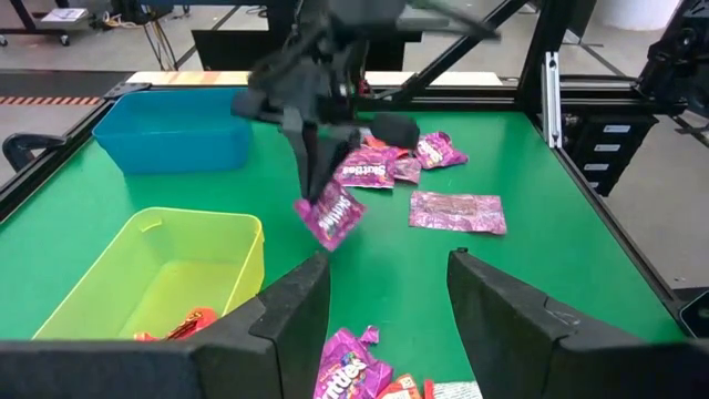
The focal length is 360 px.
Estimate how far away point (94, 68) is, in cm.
285.3
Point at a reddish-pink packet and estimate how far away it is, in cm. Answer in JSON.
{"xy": [330, 217], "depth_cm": 36.6}
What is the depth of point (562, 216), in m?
0.429
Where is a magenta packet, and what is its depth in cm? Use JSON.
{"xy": [463, 212], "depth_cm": 43.2}
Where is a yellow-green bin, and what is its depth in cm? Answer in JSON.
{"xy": [178, 265], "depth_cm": 36.9}
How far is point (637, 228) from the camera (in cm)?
156.5
